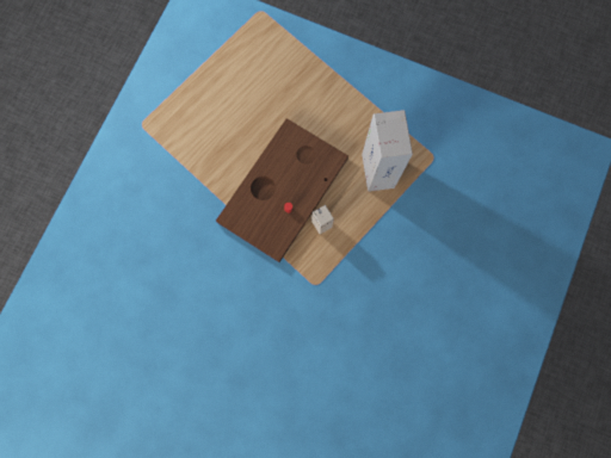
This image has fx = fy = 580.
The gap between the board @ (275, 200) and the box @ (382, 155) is 2.2 cm.
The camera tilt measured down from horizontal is 78°.
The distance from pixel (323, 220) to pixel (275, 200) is 9.0 cm.
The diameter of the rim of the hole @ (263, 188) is 3.7 cm.
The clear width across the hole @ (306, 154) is 2.9 cm.
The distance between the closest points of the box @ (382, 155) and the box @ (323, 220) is 7.4 cm.
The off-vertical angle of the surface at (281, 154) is 90°.
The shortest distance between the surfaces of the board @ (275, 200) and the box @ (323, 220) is 0.6 cm.
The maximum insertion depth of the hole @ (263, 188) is 1.1 cm.
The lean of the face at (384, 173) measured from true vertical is 0°.
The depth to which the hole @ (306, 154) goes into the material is 0.5 cm.
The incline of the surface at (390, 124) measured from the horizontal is 0°.
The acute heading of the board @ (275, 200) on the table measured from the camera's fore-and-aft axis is 33°.
